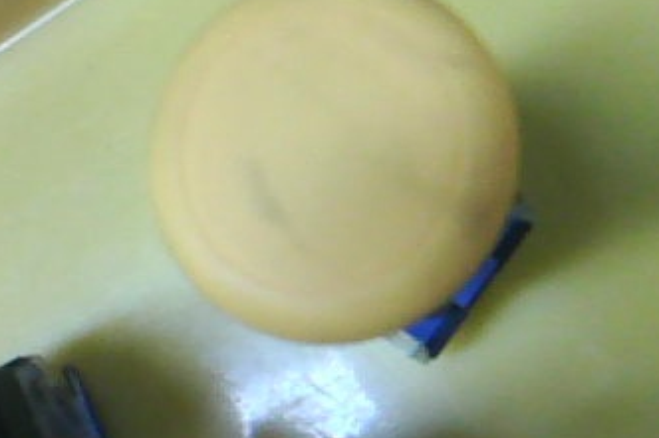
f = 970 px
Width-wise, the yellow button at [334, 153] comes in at 1.5 in.
